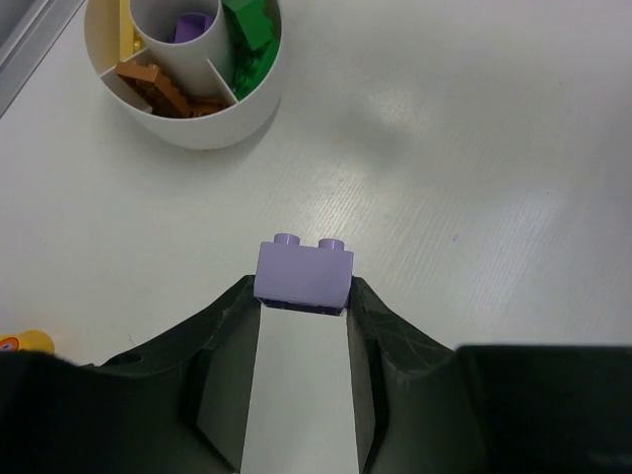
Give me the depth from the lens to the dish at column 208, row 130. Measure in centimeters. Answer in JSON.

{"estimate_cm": 30.7}

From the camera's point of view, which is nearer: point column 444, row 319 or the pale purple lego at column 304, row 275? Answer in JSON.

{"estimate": "pale purple lego at column 304, row 275"}

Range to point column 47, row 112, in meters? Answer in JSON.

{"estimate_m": 0.375}

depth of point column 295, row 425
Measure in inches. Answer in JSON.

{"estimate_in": 13.9}

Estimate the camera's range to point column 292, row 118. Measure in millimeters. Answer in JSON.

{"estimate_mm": 386}

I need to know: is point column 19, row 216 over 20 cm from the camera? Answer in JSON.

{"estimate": true}

